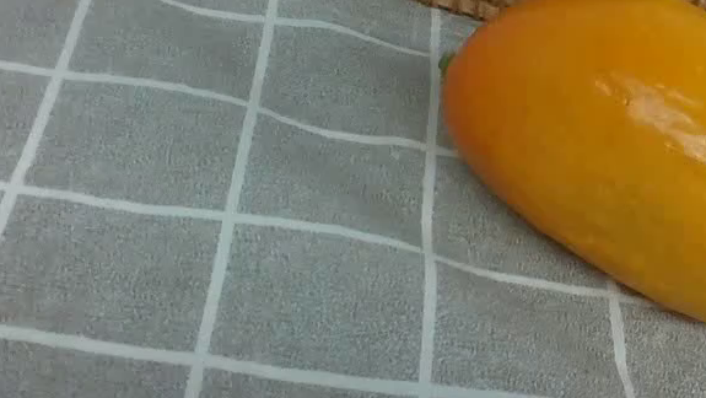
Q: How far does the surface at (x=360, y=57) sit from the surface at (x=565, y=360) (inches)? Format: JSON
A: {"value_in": 4}
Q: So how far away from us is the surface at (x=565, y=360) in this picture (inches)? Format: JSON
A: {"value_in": 10}
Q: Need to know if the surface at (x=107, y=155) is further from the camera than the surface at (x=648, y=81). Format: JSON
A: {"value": true}
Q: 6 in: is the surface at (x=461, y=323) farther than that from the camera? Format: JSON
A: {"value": true}
